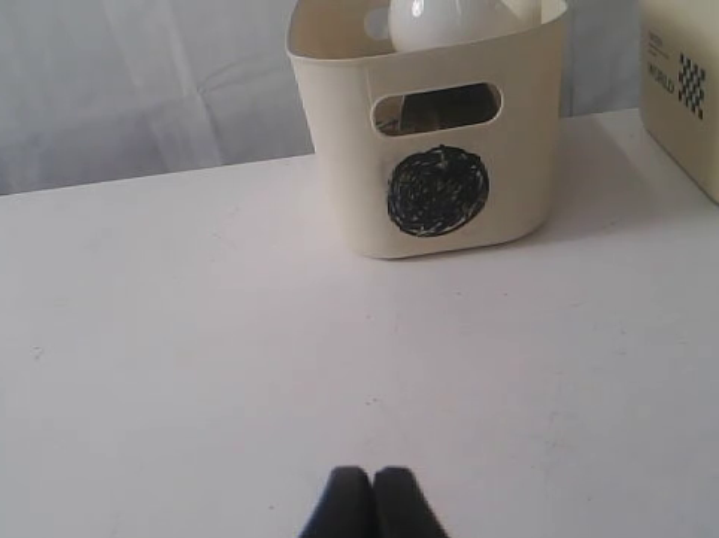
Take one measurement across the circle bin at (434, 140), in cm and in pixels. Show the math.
Real size ≈ 15.9 cm
Opposite edges: (311, 128), (558, 128)
Size in the image = 558 - 311 = 247 px
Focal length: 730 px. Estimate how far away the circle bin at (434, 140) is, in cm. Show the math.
Distance from the camera = focal length × real size / size in the image = 730 × 15.9 / 247 = 47.0 cm
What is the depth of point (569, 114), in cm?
73.5
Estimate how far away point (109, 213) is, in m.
0.66
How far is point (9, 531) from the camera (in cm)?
35.2
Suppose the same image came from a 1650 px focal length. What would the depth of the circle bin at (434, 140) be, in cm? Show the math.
Distance from the camera = focal length × real size / size in the image = 1650 × 15.9 / 247 = 106.2 cm
